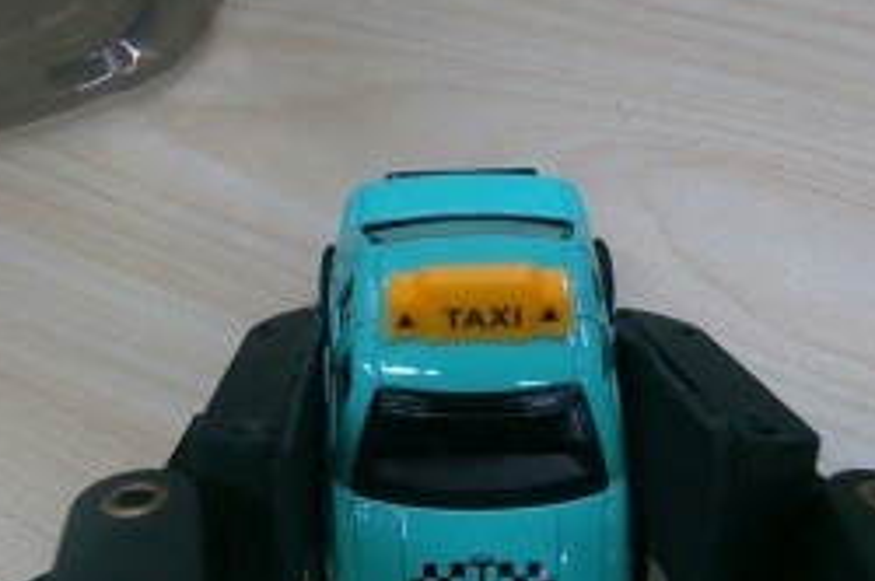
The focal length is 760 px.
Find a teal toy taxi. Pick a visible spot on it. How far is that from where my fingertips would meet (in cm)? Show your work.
Where the fingertips would meet: pixel (465, 362), depth ~ 11.2 cm
Teal toy taxi: pixel (484, 572), depth ~ 7.2 cm
Forward = object depth - fingertip depth = 7.2 - 11.2 = -4.0 cm
Right of the fingertips ~ -0.1 cm
Down from the fingertips ~ 1.7 cm
Distance = sqrt(forward**2 + right**2 + down**2) = sqrt((-4.0)**2 + (-0.1)**2 + 1.7**2) = 4.3 cm
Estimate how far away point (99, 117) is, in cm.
14.4
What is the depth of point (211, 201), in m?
0.135
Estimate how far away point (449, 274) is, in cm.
7.0
